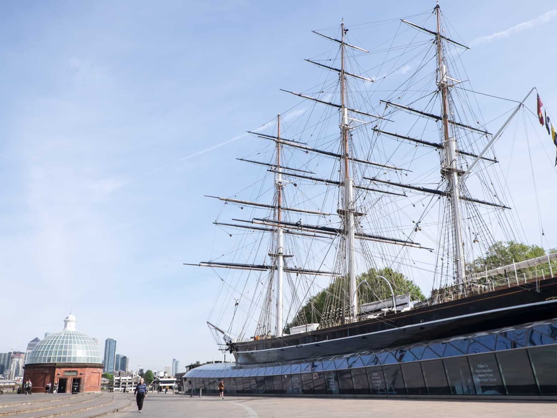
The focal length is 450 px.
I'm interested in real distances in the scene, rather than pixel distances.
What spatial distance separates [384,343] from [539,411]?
16.0 meters

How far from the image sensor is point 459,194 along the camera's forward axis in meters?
34.4

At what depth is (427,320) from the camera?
78.8 feet

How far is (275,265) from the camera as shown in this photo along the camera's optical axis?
49.9m

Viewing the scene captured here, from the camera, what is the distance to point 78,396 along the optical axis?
3656 centimetres

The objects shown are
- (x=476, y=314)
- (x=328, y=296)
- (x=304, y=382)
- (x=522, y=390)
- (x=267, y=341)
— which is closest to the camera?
(x=522, y=390)

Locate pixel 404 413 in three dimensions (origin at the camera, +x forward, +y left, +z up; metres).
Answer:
(12.36, -3.49, -5.66)

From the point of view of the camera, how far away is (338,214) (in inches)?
1560

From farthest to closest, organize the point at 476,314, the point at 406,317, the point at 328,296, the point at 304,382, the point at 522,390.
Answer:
the point at 328,296
the point at 304,382
the point at 406,317
the point at 476,314
the point at 522,390

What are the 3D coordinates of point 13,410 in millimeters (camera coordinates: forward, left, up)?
(17249, 10011, -7617)

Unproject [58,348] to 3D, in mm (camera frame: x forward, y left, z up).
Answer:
(58452, 28161, -17929)

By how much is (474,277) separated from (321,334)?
461 inches

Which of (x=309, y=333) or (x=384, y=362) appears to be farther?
(x=309, y=333)

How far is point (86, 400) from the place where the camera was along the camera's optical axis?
29024 mm

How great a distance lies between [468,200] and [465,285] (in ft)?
38.9

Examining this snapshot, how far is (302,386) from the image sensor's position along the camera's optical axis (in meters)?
30.8

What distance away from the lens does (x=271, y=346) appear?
3962cm

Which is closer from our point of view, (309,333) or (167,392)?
(309,333)

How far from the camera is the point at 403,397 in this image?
21825mm

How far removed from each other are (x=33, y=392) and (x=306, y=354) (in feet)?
135

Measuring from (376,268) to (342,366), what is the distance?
14625 millimetres

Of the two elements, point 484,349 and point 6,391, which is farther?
point 6,391

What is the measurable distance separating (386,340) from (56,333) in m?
52.0
